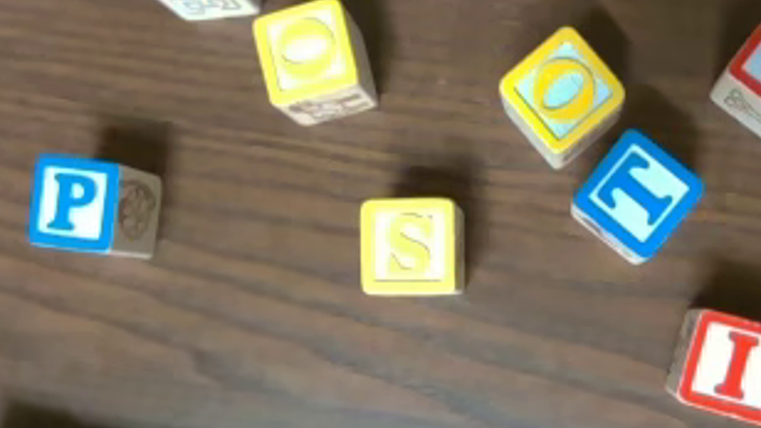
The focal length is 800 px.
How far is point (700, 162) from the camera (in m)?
0.275
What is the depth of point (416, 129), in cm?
28.4
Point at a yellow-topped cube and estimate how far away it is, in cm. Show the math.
Pixel: (310, 38)
Edge pixels: (266, 75), (364, 49)
Size in the image = sqrt((364 - 266)^2 + (75 - 49)^2) = 101 px
Real size: about 3.3 cm
Depth = focal length * real size / size in the image = 800 * 3.3 / 101 = 26.1 cm
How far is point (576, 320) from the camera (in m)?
0.280
